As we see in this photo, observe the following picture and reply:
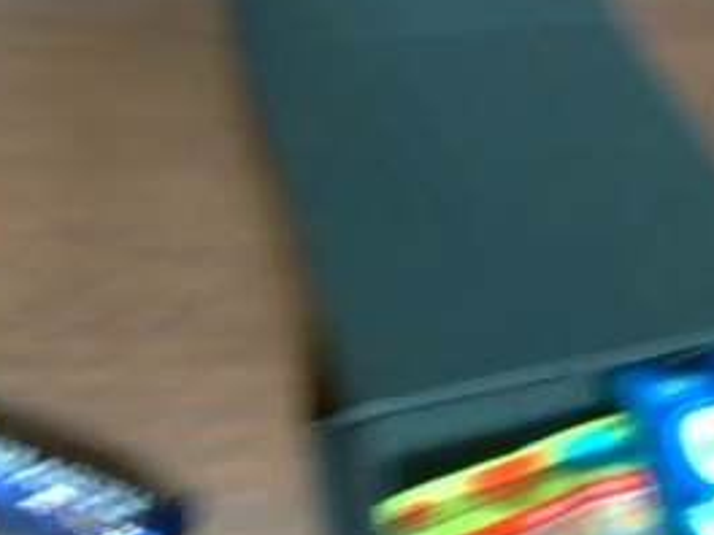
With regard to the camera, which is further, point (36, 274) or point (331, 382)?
point (331, 382)

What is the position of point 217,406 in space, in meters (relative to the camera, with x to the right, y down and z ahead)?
(-0.055, 0.054, 0.353)

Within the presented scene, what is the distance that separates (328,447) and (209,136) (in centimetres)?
13.8

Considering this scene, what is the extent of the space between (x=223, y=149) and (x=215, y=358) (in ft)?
0.287

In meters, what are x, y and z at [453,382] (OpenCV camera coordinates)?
(0.032, 0.037, 0.295)

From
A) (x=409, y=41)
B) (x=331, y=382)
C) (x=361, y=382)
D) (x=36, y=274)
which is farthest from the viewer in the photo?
(x=409, y=41)

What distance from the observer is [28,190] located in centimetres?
34.7

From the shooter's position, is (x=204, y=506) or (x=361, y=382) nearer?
(x=361, y=382)

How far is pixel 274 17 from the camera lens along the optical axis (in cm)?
38.8

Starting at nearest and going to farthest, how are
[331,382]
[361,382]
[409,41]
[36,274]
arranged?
[361,382], [36,274], [331,382], [409,41]

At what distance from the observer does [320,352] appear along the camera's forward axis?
0.368 metres

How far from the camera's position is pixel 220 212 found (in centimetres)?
36.7

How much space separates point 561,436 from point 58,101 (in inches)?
9.91

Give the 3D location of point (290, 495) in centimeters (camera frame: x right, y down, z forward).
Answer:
(-2.6, 8.9, 35.5)

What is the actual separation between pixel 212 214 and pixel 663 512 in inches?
8.80

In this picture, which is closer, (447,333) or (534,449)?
(447,333)

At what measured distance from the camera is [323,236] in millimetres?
325

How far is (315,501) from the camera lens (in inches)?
14.06

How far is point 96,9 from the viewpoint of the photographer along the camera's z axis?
14.48 inches

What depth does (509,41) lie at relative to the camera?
0.414m

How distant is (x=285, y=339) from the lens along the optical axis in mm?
366

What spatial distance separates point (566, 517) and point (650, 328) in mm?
90

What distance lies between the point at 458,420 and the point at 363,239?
0.097 m
